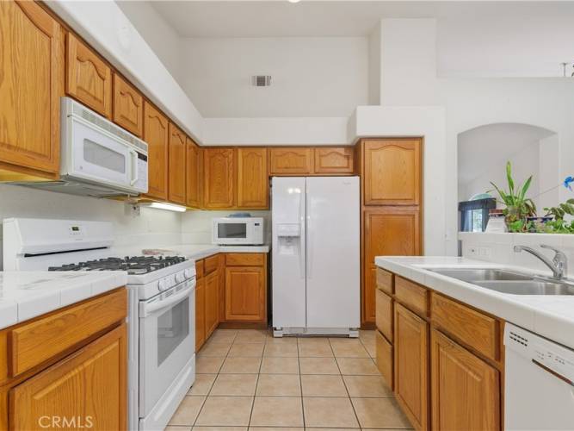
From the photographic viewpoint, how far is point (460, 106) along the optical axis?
11.5 ft

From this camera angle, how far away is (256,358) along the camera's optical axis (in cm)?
255

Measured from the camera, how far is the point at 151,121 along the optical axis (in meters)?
2.24

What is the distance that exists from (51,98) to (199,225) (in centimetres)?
254

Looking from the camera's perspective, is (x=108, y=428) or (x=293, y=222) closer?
(x=108, y=428)

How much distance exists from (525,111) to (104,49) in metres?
4.21

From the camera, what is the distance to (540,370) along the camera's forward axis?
777mm

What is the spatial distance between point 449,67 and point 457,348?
4745 mm

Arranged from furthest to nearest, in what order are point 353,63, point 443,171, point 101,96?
point 353,63, point 443,171, point 101,96

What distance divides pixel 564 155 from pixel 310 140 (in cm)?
307

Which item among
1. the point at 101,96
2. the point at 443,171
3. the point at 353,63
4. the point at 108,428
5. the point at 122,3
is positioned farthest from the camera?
the point at 353,63

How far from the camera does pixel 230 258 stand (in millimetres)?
3217

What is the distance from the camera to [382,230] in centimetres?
311

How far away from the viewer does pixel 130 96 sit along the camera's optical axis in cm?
194

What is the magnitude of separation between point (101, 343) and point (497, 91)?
4362mm

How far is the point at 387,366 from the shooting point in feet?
6.17

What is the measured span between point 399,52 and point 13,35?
3.37 metres

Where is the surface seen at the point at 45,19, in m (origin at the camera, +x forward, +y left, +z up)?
(1.25, 1.02, 0.83)

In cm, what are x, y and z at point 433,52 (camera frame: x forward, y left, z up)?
(335, -162, 180)

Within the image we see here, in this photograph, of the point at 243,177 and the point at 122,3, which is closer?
the point at 122,3

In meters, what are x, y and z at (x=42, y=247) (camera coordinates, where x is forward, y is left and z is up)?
(1.51, 1.24, -0.16)

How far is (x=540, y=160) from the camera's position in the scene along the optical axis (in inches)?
153
